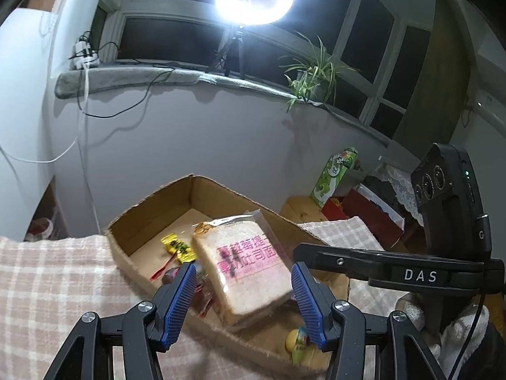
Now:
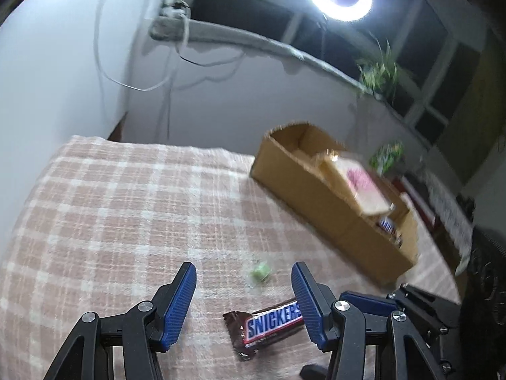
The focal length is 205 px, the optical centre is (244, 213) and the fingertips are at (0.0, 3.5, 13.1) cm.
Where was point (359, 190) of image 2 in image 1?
[238, 274]
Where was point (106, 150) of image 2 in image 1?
[5, 254]
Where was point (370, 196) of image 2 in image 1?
[258, 278]
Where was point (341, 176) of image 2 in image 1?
[210, 260]
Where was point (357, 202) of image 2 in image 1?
[229, 297]
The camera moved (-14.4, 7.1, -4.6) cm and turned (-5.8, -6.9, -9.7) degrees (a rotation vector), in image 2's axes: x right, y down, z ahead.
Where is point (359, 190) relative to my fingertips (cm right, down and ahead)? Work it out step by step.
Match in image 1: (238, 274)
Lens distortion: too large to triangulate
Depth by eye ≈ 24.3 cm
Right of the camera ≈ 15.5 cm
Down from the camera ≈ -3.1 cm
Offset = (right, down, depth) - fingertips = (15.5, -3.1, 24.3) - (0.0, 3.5, 13.1) = (15.5, -6.6, 11.2) cm
Between the fingers? no
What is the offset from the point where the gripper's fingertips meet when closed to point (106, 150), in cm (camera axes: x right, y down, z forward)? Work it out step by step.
Match in image 1: (5, 254)
Lens distortion: too large to triangulate
Depth by eye ≈ 21.9 cm
Right of the camera ≈ -18.5 cm
Down from the camera ≈ -8.3 cm
Offset = (right, down, depth) - fingertips = (-18.5, -8.3, 21.9) - (0.0, 3.5, 13.1) = (-18.5, -11.8, 8.8) cm
Between the fingers? no
